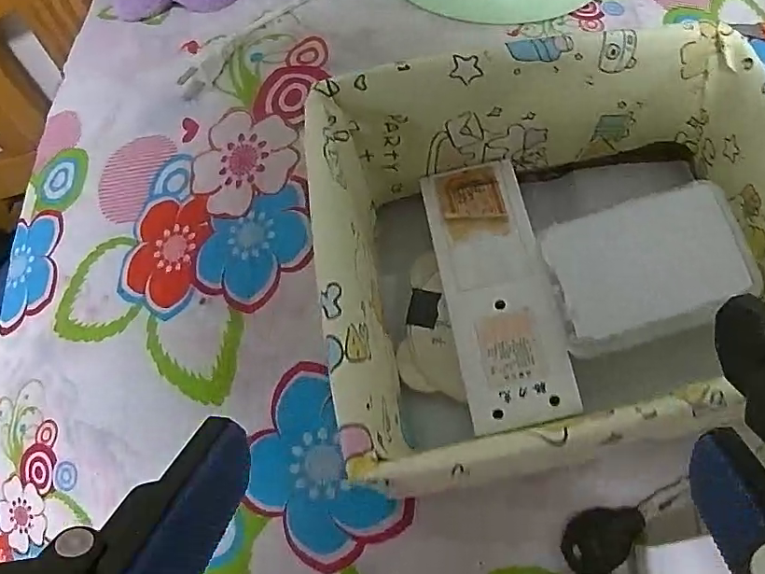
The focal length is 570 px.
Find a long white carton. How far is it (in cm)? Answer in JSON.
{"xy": [493, 286], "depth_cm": 24.2}
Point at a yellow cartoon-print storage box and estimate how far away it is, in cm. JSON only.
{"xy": [358, 323], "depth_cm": 18.4}
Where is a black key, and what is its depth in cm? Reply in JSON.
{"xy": [601, 542], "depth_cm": 22.9}
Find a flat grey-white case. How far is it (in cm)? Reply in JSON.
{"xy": [647, 258], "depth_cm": 22.5}
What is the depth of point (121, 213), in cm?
30.7
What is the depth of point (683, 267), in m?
0.220
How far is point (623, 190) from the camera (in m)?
0.299
